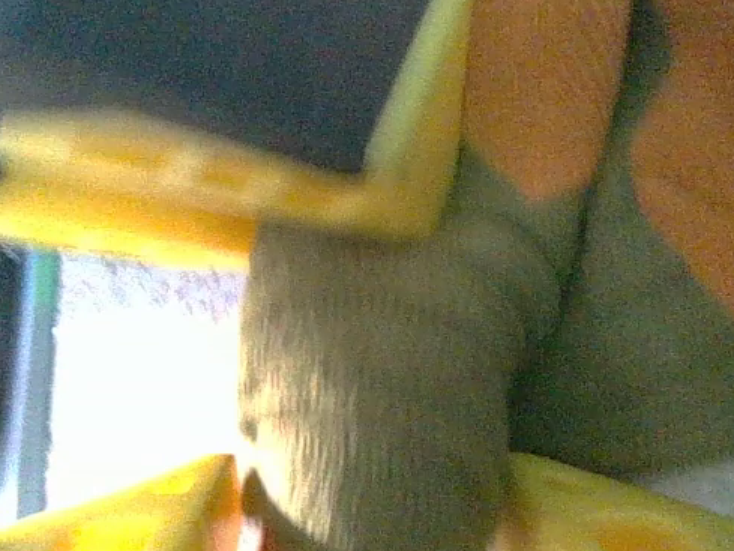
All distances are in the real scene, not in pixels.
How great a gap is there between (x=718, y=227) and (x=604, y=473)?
40mm

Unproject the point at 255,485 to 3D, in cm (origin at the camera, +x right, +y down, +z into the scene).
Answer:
(-1.6, 3.0, 8.4)

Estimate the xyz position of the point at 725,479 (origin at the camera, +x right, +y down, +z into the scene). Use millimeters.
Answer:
(50, 28, 82)

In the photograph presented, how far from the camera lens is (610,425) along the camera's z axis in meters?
0.088

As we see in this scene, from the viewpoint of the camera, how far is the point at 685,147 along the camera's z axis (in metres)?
0.086

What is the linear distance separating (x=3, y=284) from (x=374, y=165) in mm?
242

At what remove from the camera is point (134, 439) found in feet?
0.557

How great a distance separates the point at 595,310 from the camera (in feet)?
0.296

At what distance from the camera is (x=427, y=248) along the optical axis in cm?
8.4

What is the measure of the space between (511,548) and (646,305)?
41 millimetres

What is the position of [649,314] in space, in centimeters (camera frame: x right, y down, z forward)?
(4.1, 0.6, 8.6)

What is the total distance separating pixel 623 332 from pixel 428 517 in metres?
0.041

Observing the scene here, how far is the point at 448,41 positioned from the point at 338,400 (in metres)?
0.047

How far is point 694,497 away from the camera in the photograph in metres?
0.084

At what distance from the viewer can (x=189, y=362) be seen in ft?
0.536

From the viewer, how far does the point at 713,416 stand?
0.268 feet

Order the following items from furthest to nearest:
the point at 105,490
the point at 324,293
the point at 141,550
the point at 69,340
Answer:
the point at 69,340 > the point at 105,490 > the point at 324,293 > the point at 141,550

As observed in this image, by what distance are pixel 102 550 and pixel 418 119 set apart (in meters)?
0.066

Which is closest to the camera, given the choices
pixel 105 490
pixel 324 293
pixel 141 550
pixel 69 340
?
pixel 141 550

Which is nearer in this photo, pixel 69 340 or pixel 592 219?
pixel 592 219

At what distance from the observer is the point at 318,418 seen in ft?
0.251

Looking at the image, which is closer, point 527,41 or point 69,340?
point 527,41

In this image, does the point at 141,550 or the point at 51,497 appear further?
the point at 51,497
